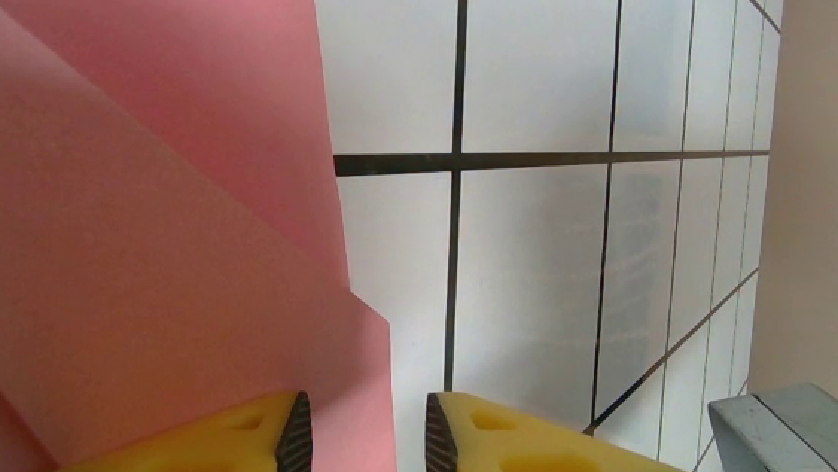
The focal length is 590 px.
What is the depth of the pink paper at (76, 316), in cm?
6.6
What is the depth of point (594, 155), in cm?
19.6
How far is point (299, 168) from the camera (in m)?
0.092
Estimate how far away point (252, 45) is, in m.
0.084
